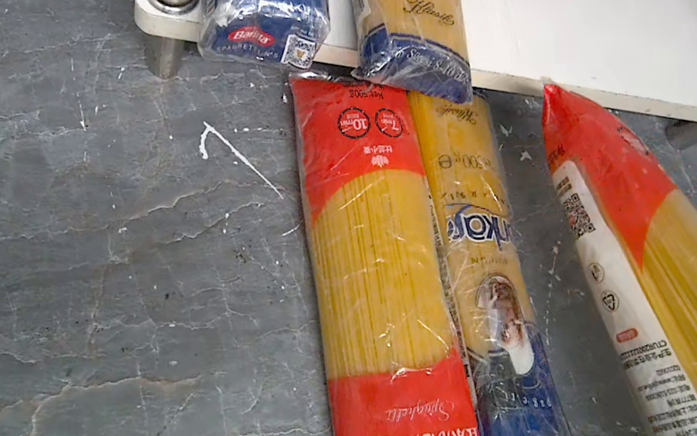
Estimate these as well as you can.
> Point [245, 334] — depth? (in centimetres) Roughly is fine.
30 cm
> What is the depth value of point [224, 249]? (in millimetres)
311 mm
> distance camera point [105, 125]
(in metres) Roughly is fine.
0.31 m
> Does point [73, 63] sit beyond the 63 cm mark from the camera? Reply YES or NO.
NO
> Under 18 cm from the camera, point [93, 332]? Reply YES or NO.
NO
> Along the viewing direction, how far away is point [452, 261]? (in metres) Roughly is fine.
0.34 m
